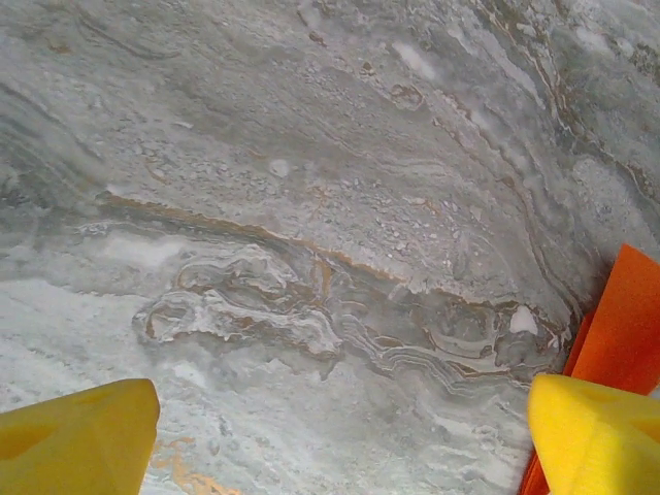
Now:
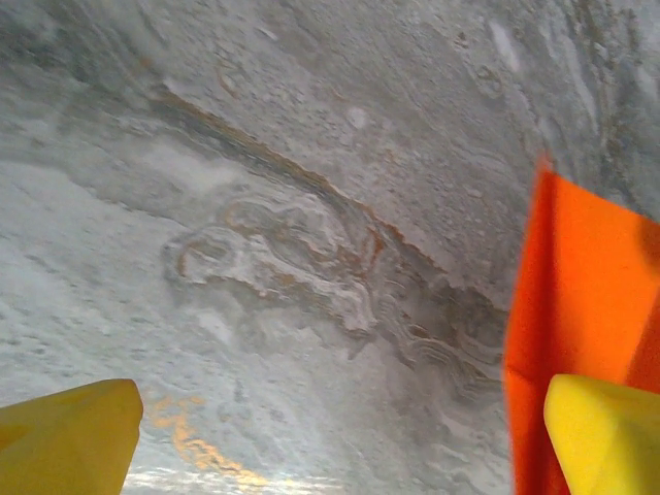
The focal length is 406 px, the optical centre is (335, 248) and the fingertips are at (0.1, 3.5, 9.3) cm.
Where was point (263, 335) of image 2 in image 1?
[234, 374]
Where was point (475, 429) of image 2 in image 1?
[477, 424]
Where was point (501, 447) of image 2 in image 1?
[513, 439]
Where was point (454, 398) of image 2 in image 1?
[444, 398]
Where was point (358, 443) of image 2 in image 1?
[350, 456]
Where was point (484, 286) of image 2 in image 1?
[449, 284]
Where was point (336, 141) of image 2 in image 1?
[264, 193]
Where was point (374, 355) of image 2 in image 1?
[347, 372]
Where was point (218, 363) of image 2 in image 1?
[199, 405]
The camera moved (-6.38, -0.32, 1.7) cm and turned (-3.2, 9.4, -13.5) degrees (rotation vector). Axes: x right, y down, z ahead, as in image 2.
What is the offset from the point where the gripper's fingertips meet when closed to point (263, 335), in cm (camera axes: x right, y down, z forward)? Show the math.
Same point in image 1: (234, 374)
Lens distortion: small
Corrected for the turn = (234, 374) rotated by (3.2, -9.4, 13.5) degrees = (136, 320)
Disparity in x = 136 − 263 = -127 px
Pixels from centre = 136 − 335 = -199 px
Depth = (focal length × move right − pixels from centre × move ahead) ÷ disparity = (406 × (-6.38) − (-199) × 1.7) ÷ (-127) = (-2590.28 − (-338.3)) ÷ (-127) = -2251.98 ÷ (-127) = 17.7 cm
Right of the camera = (x − centre x) × depth ÷ focal length = (263 − 335) × 17.7 ÷ 406 = -3.1 cm
Down from the camera = (y − centre y) × depth ÷ focal length = (335 − 248) × 17.7 ÷ 406 = 3.8 cm
From the fingertips = (right, down, depth) − fingertips = (-3.1, 3.8, 17.7) − (0.1, 3.5, 9.3) = (-3.2, 0.3, 8.4) cm
If I closed now, would that point be between the fingertips? no
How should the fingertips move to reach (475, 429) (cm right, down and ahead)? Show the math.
Same point in image 1: (477, 424)
Lens distortion: small
Corrected for the turn = (477, 424) rotated by (3.2, -9.4, 13.5) degrees = (365, 411)
Disparity in x = 365 − 475 = -110 px
Pixels from centre = 365 − 335 = 30 px
Depth = (focal length × move right − pixels from centre × move ahead) ÷ disparity = (406 × (-6.38) − 30 × 1.7) ÷ (-110) = (-2590.28 − 51) ÷ (-110) = -2641.28 ÷ (-110) = 24.0 cm
Right of the camera ≈ 8.4 cm
Down from the camera ≈ 10.8 cm
From the fingertips = (right, down, depth) − fingertips = (8.4, 10.8, 24.0) − (0.1, 3.5, 9.3) = (8.3, 7.3, 14.7) cm
If I closed now, would that point be between the fingertips? no
